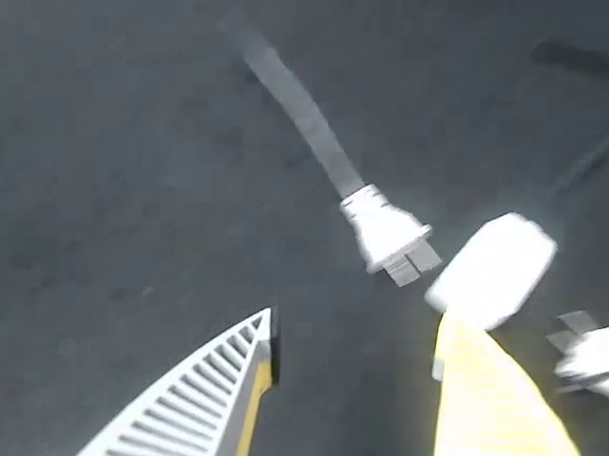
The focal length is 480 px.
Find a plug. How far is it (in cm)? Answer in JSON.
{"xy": [392, 236], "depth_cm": 22.2}
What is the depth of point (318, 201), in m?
0.240
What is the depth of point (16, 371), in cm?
19.4
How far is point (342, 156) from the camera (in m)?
0.254
